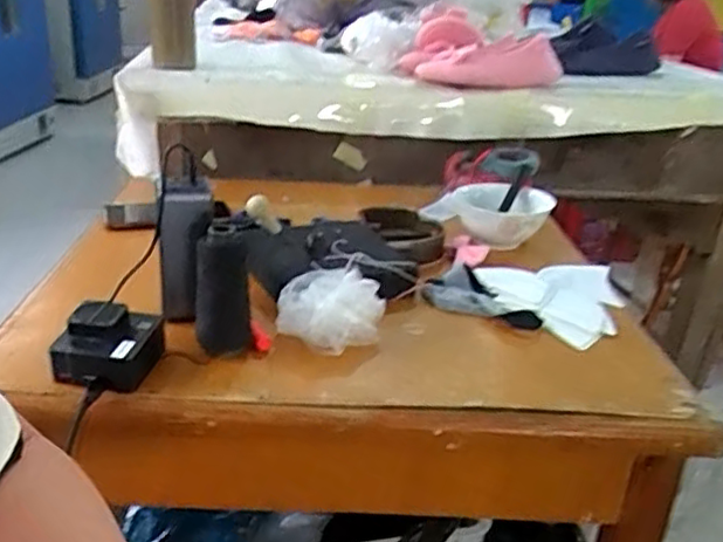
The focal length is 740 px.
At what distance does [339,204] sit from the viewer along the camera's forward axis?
1.12m

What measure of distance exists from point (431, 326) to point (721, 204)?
72.4cm

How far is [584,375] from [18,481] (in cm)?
48.0

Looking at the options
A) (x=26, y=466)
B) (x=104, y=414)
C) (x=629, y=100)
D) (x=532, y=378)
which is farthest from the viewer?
(x=629, y=100)

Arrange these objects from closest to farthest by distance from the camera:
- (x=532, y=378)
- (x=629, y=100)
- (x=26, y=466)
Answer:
(x=26, y=466)
(x=532, y=378)
(x=629, y=100)

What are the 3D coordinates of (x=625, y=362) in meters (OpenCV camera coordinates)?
(0.239, 0.083, 0.676)

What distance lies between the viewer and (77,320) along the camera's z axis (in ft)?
1.96

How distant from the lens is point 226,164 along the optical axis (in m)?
1.15

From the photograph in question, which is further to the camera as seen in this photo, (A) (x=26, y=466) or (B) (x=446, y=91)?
(B) (x=446, y=91)

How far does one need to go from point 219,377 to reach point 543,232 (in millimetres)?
533

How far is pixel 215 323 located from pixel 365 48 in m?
0.81

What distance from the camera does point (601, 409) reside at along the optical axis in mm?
613

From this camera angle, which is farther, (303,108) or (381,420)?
(303,108)

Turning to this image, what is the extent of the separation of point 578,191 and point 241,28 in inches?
34.22

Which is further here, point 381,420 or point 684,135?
point 684,135

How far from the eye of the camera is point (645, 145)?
1.15 meters

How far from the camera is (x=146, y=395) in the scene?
578mm

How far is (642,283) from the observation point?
4.694ft

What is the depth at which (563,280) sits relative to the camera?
32.33 inches

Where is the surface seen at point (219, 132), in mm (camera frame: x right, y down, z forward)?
(-215, -208, 1122)

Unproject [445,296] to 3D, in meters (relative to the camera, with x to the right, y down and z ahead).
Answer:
(0.086, 0.027, 0.763)

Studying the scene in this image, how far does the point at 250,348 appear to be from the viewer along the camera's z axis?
25.70 inches

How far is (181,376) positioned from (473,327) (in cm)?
28.6
